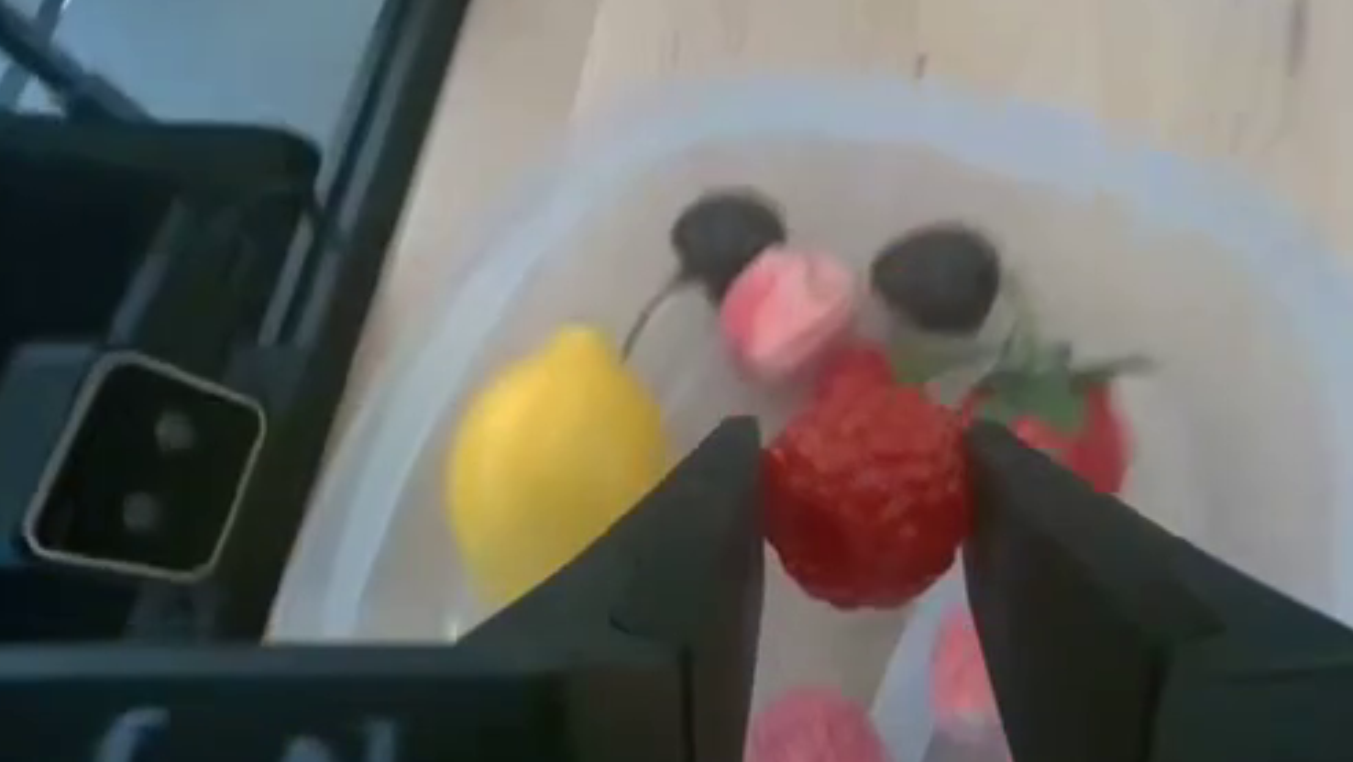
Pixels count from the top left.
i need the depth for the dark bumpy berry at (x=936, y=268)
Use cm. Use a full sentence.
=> From the lens, the dark bumpy berry at (x=936, y=268) is about 18.0 cm away.
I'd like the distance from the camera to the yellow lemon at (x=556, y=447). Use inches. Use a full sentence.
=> The depth of the yellow lemon at (x=556, y=447) is 6.5 in.
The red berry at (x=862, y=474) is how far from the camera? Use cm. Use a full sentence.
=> The z-distance from the camera to the red berry at (x=862, y=474) is 9.4 cm.
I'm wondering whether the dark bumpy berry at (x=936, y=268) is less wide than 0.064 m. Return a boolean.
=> True
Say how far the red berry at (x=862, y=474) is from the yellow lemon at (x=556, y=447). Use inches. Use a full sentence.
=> The real-world distance between the red berry at (x=862, y=474) and the yellow lemon at (x=556, y=447) is approximately 3.5 in.
